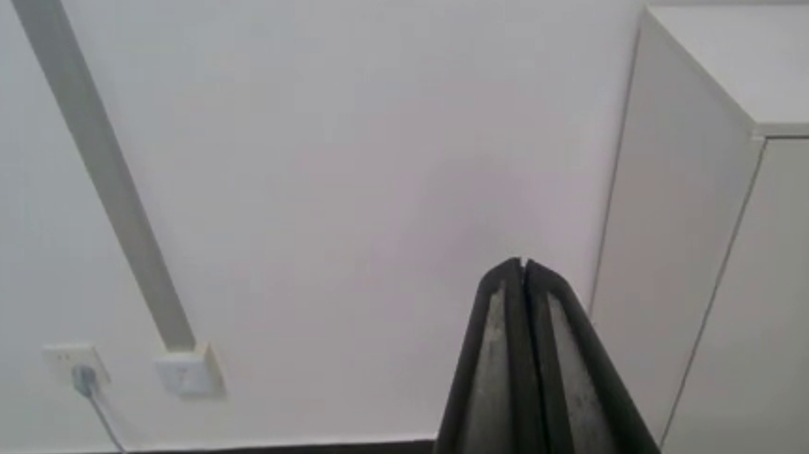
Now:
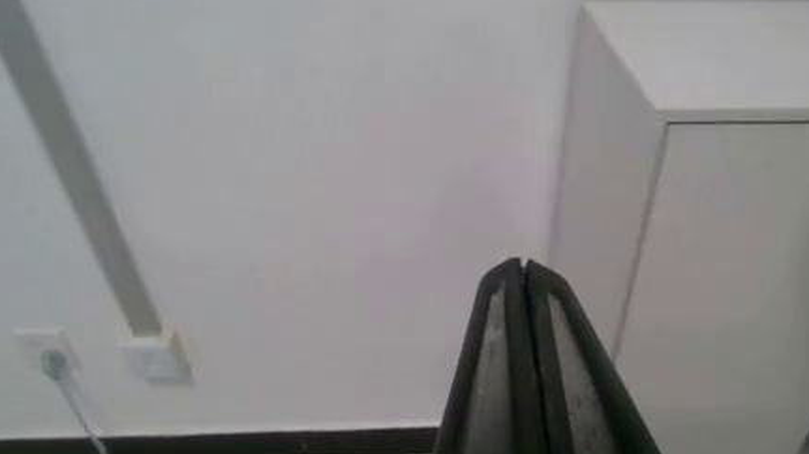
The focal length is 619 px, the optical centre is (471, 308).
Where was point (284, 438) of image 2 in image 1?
[316, 451]
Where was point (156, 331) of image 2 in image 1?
[190, 345]
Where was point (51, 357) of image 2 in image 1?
[82, 373]
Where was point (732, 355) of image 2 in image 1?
[807, 373]
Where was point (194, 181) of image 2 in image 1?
[234, 193]
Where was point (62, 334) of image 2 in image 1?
[93, 350]
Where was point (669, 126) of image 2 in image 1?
[767, 141]
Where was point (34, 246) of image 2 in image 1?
[68, 261]
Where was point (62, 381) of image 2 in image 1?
[93, 397]
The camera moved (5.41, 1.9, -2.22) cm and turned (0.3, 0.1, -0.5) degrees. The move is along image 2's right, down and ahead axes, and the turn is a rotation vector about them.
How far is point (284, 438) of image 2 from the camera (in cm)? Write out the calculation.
In image 1: (316, 451)
Lens distortion: small
Without the rotation = (316, 451) rotated by (-0.3, -0.1, 0.5) degrees = (313, 453)
Disparity in x = 313 - 284 = 29 px
Pixels from centre = 313 - 471 = -158 px
Depth = (focal length × move right - pixels from centre × move ahead) / disparity = (619 × 5.41 - (-158) × (-2.22)) / 29 = (3348.79 - 350.76) / 29 = 2998.03 / 29 = 103.4 cm
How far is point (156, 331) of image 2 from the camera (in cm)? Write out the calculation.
In image 1: (190, 345)
Lens distortion: small
Without the rotation = (190, 345) rotated by (-0.3, -0.1, 0.5) degrees = (188, 346)
Disparity in x = 188 - 156 = 32 px
Pixels from centre = 188 - 471 = -283 px
Depth = (focal length × move right - pixels from centre × move ahead) / disparity = (619 × 5.41 - (-283) × (-2.22)) / 32 = (3348.79 - 628.26) / 32 = 2720.53 / 32 = 85.0 cm
